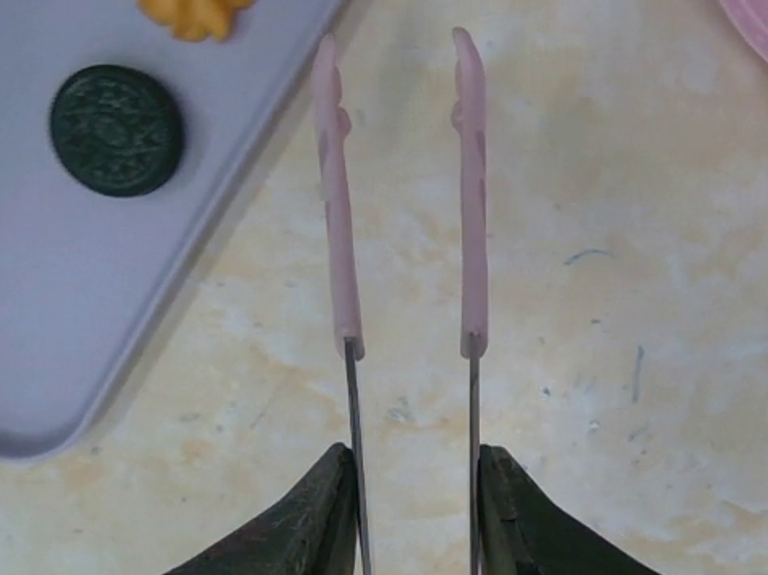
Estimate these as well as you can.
Moving sideways at a steady speed, the black round would exit the picture quickest by heading which way, left or right?
Left.
From the viewpoint of someone looking back toward the camera, is the black round on their left or right?
Right.
